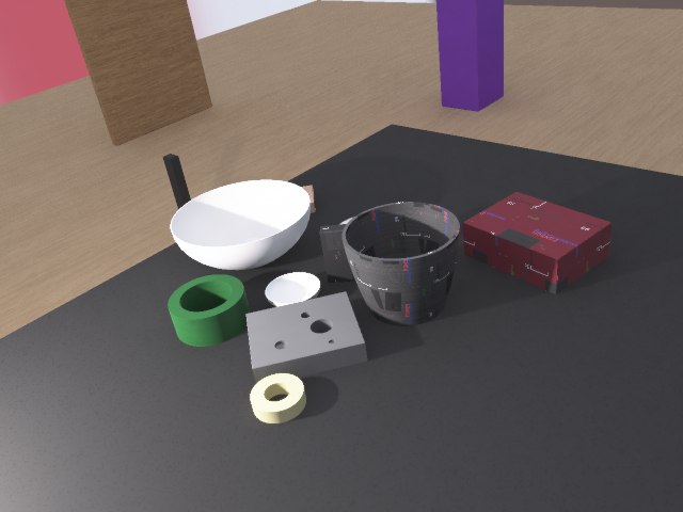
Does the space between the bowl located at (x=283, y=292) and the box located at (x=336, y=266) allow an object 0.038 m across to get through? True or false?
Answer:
false
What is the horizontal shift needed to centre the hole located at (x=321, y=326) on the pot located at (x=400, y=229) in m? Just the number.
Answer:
0.139
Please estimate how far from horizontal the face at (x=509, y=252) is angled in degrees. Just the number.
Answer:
90
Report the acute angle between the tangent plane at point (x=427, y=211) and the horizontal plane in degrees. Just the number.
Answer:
85
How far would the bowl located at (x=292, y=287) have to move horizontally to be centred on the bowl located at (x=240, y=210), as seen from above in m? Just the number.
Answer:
0.172
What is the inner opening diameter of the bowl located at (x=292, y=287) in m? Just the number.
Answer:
0.078
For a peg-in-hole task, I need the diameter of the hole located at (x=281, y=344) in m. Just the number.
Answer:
0.017
